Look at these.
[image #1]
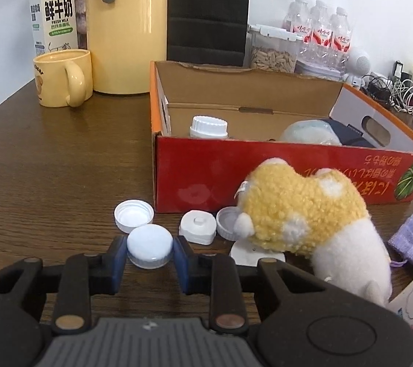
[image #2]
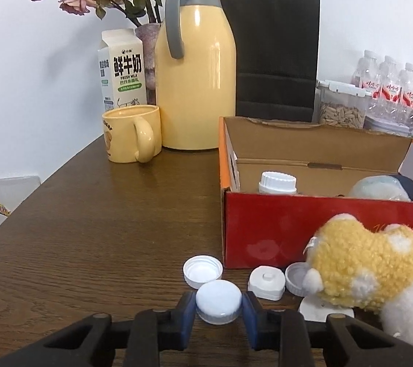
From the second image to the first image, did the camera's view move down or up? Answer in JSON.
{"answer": "down"}

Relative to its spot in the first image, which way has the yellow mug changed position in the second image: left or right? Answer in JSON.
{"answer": "right"}

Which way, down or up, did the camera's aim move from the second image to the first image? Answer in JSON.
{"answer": "down"}

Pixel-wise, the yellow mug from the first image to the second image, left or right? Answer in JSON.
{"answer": "right"}

